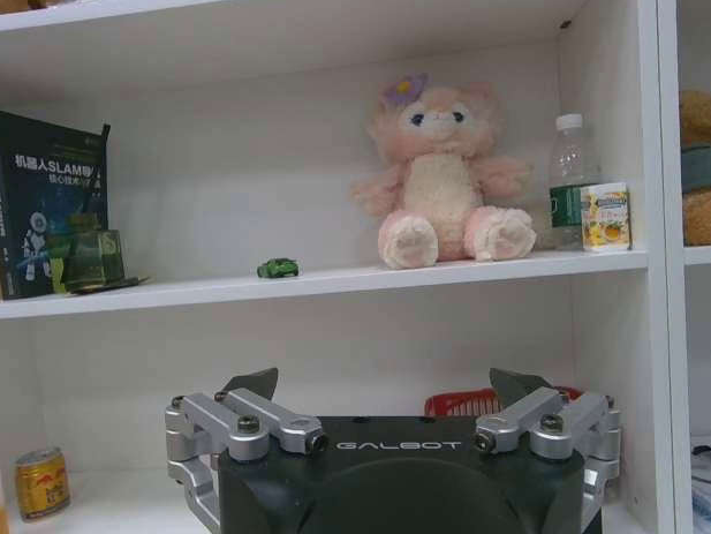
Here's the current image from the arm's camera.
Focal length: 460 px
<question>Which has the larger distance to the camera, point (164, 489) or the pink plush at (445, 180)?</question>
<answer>Point (164, 489).</answer>
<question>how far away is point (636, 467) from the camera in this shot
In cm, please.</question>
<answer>55.6 cm.</answer>
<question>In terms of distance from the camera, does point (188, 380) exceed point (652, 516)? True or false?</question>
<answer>True.</answer>
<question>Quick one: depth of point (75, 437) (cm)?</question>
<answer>84.3 cm.</answer>
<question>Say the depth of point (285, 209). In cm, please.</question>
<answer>77.1 cm.</answer>
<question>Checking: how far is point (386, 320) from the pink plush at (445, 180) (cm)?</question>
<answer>26.8 cm.</answer>
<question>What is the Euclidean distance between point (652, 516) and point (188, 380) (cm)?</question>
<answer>71.8 cm.</answer>
